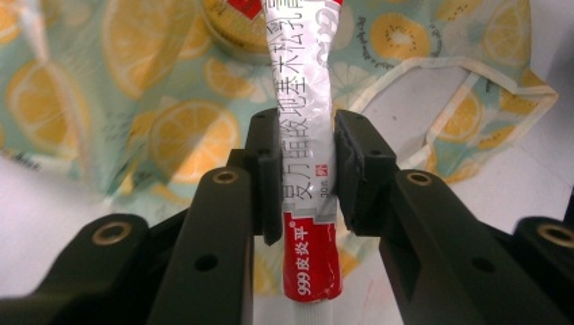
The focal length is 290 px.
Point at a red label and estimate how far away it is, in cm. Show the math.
Location: (312, 271)
Opposite edges: (312, 217), (312, 301)
Span in pixels = 301 - 217 = 84 px
True span ≈ 2.5 cm
Distance = focal length × true span / span in pixels = 290 × 2.5 / 84 = 8.6 cm
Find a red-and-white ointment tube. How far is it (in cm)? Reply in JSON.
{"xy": [302, 19], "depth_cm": 8.5}
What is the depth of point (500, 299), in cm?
4.5
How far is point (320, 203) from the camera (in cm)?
9.3
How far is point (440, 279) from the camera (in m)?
0.054
